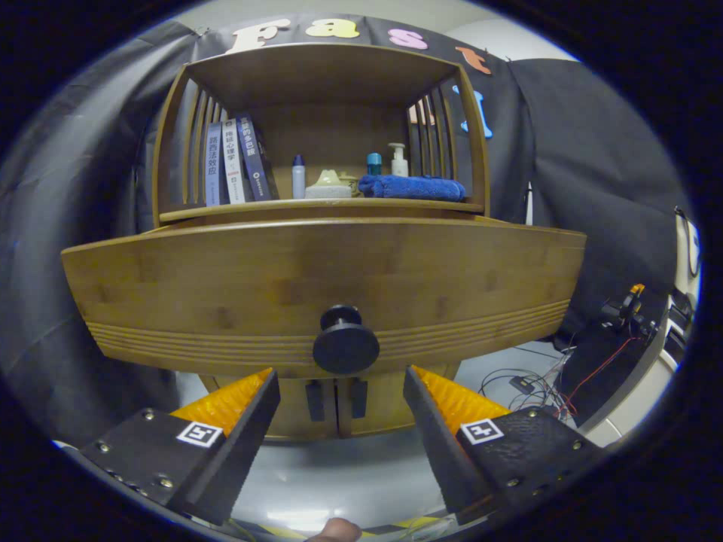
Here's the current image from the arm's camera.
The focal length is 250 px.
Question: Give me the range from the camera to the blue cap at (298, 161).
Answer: 53.4 cm

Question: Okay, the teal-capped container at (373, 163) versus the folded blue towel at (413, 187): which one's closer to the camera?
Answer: the folded blue towel

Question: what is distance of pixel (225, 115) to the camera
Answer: 48.9 cm

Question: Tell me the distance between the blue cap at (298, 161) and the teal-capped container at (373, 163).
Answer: 18.4 cm

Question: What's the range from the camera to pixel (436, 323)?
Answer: 16.7 cm

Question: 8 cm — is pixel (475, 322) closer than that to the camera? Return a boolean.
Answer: false

